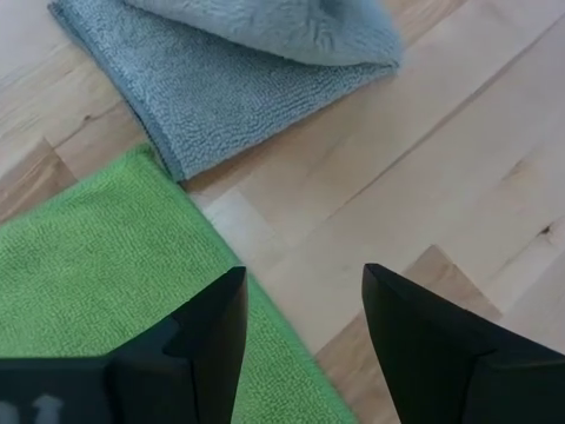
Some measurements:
Checking alignment with the green towel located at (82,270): does the arm go left or right?
a. left
b. right
Answer: a. left
Report the depth value at the green towel.
a. 108 millimetres
b. 65 millimetres
c. 179 millimetres
Answer: c. 179 millimetres
